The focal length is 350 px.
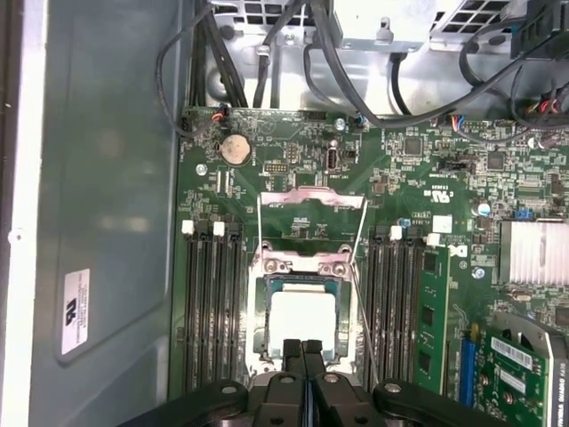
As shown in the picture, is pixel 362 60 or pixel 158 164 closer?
pixel 158 164

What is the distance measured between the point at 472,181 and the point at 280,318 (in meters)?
0.162

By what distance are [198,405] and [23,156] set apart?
0.084 metres

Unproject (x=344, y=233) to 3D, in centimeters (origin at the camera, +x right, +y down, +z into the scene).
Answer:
(4.3, 1.1, 24.4)

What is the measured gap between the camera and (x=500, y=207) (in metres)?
0.243

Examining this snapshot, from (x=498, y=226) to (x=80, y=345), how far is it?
25.7cm

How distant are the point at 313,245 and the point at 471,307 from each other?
118mm

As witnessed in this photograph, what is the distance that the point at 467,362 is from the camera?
9.27 inches

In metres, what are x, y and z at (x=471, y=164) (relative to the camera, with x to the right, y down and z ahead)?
(0.131, -0.037, 0.242)

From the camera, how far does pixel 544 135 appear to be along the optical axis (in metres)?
0.243

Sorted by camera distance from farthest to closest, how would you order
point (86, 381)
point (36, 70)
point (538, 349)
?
point (538, 349), point (86, 381), point (36, 70)

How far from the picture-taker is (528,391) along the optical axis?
0.598ft

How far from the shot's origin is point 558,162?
243 mm

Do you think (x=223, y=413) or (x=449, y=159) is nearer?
(x=223, y=413)

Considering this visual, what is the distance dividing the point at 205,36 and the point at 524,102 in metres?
0.235

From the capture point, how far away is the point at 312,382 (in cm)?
11.8

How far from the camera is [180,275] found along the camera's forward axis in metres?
0.244

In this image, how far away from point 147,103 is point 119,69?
0.117 ft

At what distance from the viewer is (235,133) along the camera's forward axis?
244 millimetres

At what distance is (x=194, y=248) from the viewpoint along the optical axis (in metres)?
0.241

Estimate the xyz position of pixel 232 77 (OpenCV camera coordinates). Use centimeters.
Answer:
(-3.6, -10.1, 25.5)

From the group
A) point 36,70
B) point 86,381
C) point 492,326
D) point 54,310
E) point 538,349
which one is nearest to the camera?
point 36,70
